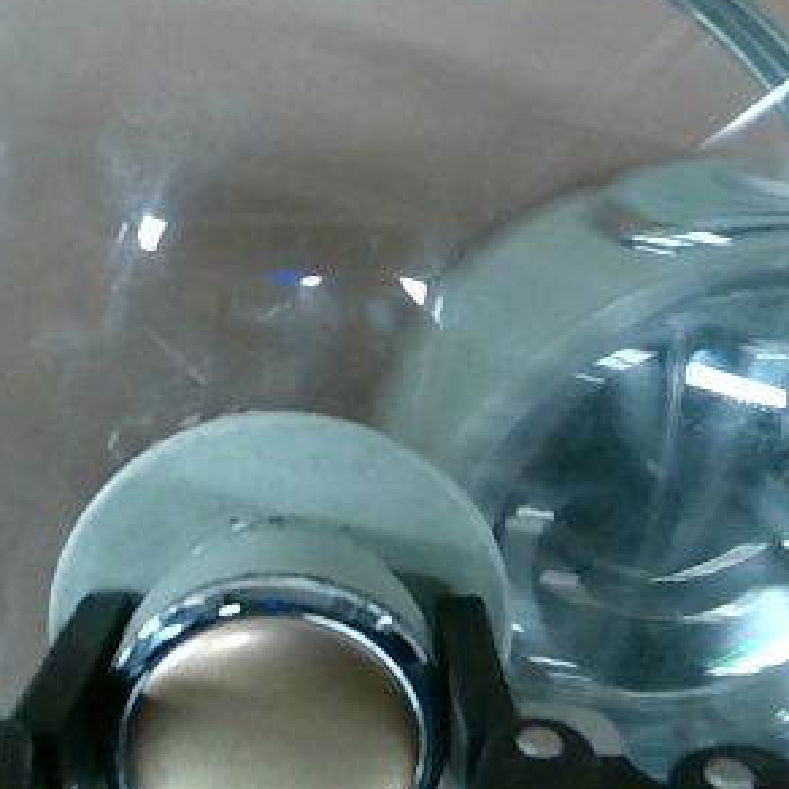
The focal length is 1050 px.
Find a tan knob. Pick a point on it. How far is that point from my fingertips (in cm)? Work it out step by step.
Where the fingertips would meet: pixel (280, 650), depth ≈ 16.4 cm
Tan knob: pixel (274, 730), depth ≈ 13.2 cm
Ahead = object depth - fingertip depth = 13.2 - 16.4 = -3.2 cm
Right of the fingertips ≈ 0.1 cm
Down from the fingertips ≈ -0.2 cm
Total distance = √(ahead² + right² + down²) = √((-3.2)² + 0.1² + (-0.2)²) = 3.2 cm
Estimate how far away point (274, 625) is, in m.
0.131
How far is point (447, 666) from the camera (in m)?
0.139
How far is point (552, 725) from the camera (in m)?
0.117
